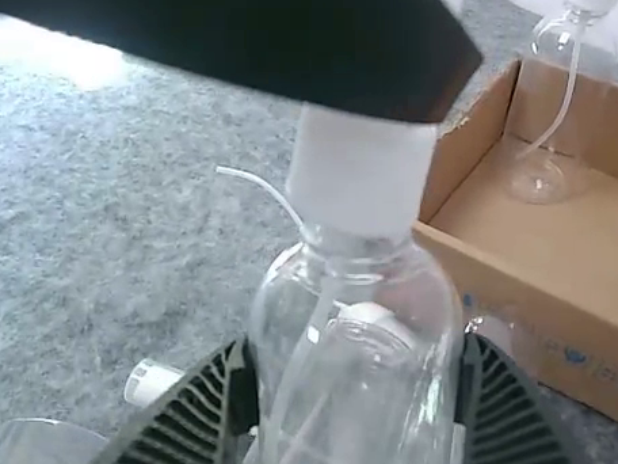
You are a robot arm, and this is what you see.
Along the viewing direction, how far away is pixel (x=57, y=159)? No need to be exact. 34 cm
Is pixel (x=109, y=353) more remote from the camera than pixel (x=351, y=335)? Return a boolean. true
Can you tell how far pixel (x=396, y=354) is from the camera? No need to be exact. 11 cm
